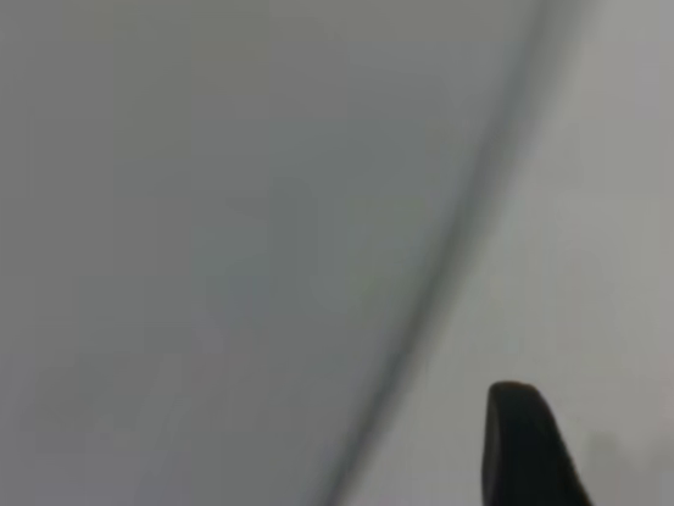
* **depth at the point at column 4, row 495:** 32.6 centimeters.
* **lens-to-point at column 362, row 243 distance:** 30.8 centimeters.
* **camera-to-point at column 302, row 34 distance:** 29.5 centimeters.
